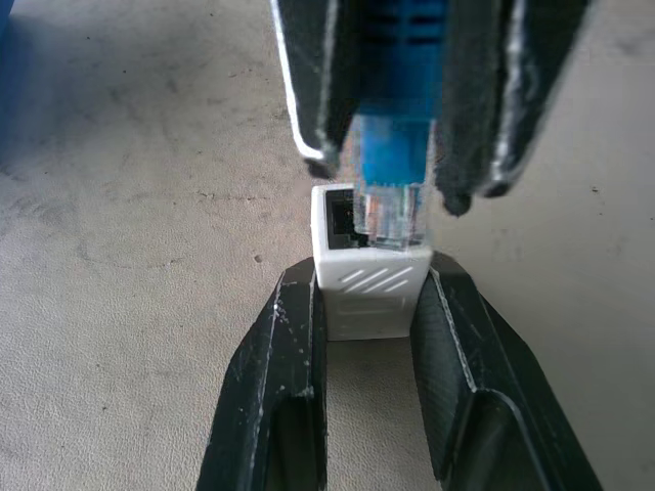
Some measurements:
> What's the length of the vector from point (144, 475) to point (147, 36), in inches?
As the crow flies, point (144, 475) to point (147, 36) is 6 inches.
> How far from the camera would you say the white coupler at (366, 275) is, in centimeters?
From where the picture was taken, the white coupler at (366, 275) is about 7 centimeters away.
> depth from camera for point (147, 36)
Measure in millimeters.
Point (147, 36) lies at roughly 156 millimeters from the camera.
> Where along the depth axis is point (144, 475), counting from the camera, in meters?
Point (144, 475) appears at a camera distance of 0.08 meters.
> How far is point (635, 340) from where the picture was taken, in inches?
From the viewpoint of this photo, point (635, 340) is 4 inches away.
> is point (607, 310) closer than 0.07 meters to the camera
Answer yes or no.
no
